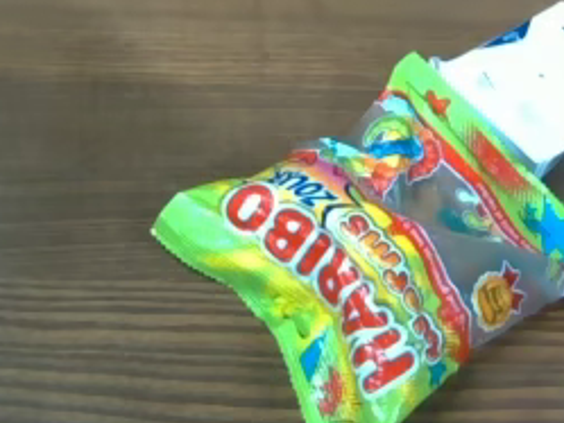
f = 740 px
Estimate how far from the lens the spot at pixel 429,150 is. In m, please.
The depth is 0.363m.
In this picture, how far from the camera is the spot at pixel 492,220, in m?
Estimated at 0.357m.
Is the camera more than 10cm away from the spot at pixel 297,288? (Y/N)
Y.
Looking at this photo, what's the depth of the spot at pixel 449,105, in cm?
Maybe 37.7cm.
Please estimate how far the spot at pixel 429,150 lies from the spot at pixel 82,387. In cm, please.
Just about 19.3cm.
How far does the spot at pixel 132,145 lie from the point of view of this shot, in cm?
36.7cm, roughly.
